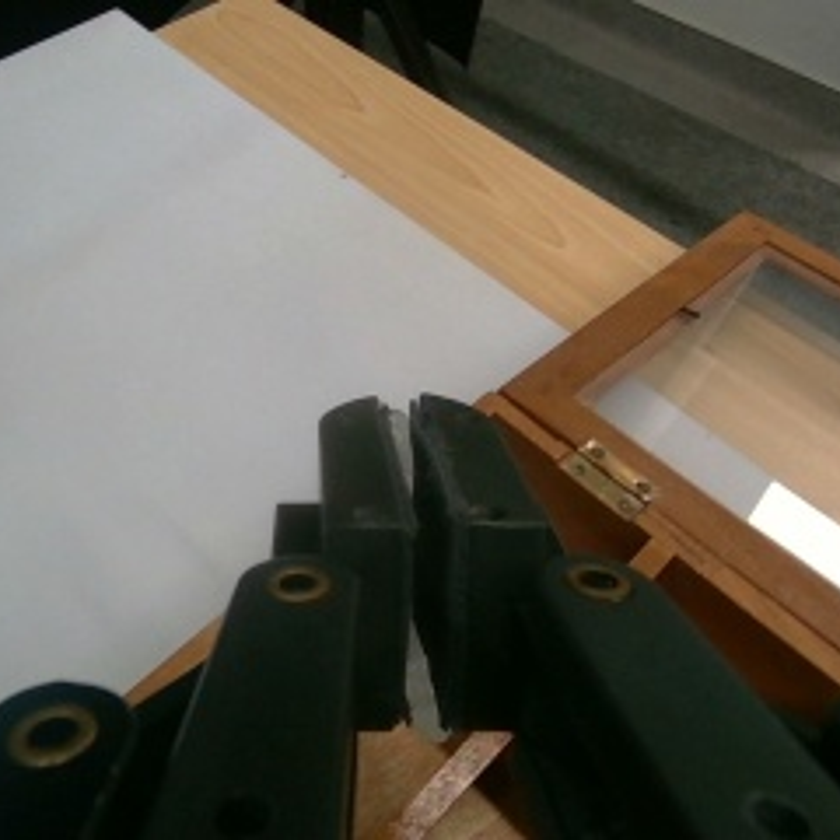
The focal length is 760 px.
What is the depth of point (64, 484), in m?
0.274
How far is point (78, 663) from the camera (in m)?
0.239
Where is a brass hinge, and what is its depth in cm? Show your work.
Position in the image: (614, 477)
Edges: (574, 451), (642, 507)
Size in the image = √((642 − 574)² + (507 − 451)²) = 88 px
Actual size ≈ 2.4 cm
Distance from the camera = focal length × actual size ÷ size in the image = 760 × 2.4 ÷ 88 = 20.7 cm
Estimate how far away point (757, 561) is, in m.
0.203
